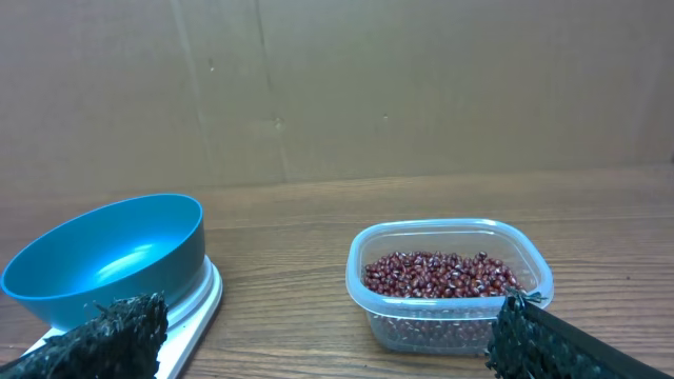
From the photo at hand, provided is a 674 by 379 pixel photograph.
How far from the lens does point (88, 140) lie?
2.170 feet

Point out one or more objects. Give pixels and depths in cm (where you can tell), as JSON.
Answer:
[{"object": "white scale", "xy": [195, 305], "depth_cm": 33.1}, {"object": "clear plastic tub", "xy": [448, 321]}, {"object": "deep blue bowl", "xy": [105, 258], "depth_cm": 37.8}, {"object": "brown cardboard wall", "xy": [421, 84], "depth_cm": 55.6}]

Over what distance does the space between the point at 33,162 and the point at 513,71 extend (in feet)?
3.03

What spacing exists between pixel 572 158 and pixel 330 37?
1.496 feet

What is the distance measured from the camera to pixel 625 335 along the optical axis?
0.28m

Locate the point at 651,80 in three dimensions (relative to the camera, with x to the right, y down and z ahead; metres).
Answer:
(0.484, -0.164, 0.517)

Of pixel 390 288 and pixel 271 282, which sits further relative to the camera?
pixel 271 282

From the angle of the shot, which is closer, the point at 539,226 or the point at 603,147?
the point at 539,226

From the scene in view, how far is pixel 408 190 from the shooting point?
57.4 cm

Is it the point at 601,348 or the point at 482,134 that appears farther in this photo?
the point at 482,134

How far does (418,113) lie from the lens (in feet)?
1.89

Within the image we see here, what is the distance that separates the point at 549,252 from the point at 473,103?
0.27 m

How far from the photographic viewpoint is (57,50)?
59.2cm

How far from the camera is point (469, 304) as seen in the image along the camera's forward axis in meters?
0.24

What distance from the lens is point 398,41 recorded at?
1.744ft

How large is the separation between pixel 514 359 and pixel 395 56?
52.3 cm

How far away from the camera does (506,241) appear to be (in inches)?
12.49

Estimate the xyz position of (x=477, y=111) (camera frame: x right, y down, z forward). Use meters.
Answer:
(0.237, -0.127, 0.563)
